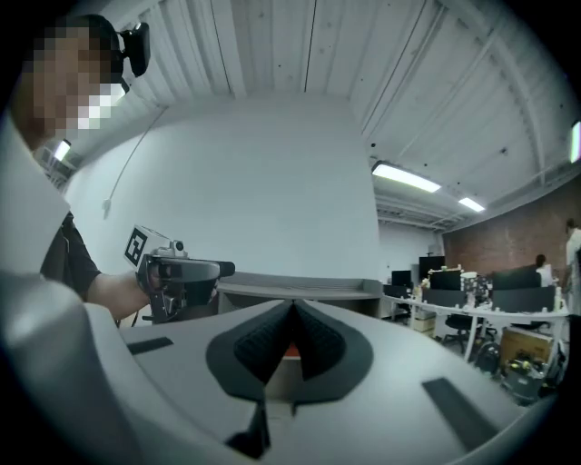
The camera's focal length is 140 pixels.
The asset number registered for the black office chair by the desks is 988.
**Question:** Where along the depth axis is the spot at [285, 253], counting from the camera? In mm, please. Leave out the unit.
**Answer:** 606

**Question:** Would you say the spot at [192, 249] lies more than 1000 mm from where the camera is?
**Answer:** no

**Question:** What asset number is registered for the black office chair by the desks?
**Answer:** The registered asset number of the black office chair is 988.

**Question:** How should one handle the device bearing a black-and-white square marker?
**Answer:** It should be held by its grip, keeping the marker clean and unobstructed.

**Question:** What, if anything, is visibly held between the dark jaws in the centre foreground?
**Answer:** Nothing clearly visible.

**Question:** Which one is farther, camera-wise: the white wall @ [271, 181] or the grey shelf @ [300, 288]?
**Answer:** white wall

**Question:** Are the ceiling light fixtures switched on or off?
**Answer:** The ceiling light fixtures are switched on.

